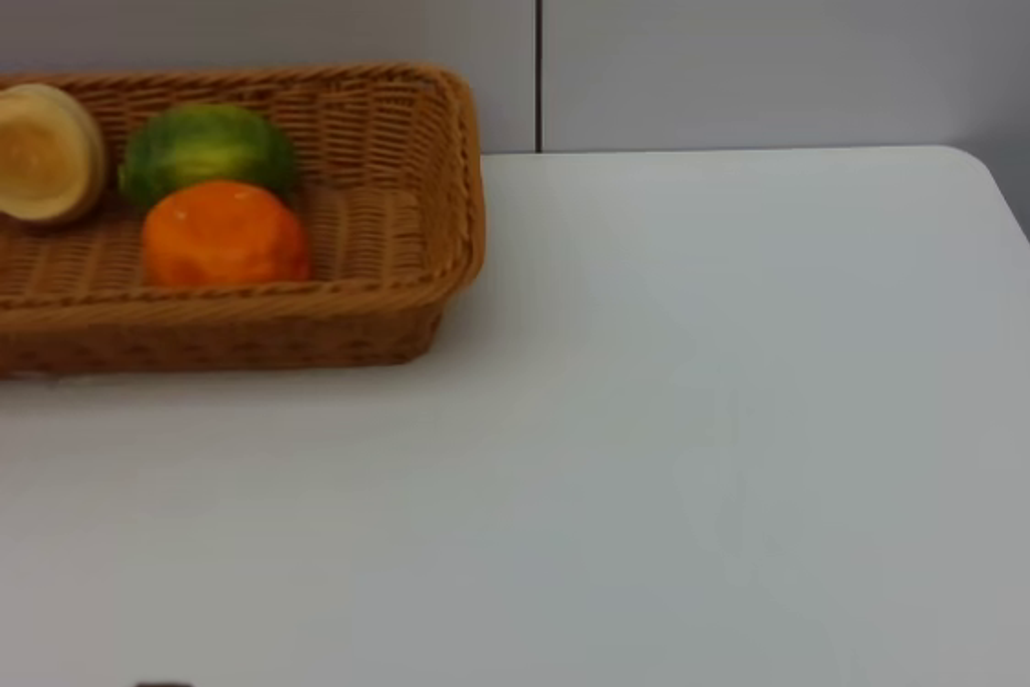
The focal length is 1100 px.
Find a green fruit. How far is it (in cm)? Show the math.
Pixel: (193, 145)
Opposite edges: (123, 161), (292, 145)
Size in the image = sqrt((292 - 123)**2 + (161 - 145)**2) = 170 px
Real size ~ 8.2 cm
Distance from the camera = focal length * real size / size in the image = 1100 * 8.2 / 170 = 53.1 cm
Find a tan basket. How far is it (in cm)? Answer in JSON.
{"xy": [389, 206], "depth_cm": 61.6}
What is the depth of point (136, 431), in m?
0.51
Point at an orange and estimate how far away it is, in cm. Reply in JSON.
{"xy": [217, 229], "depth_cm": 50.3}
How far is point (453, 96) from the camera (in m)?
0.59
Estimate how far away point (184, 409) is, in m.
0.52
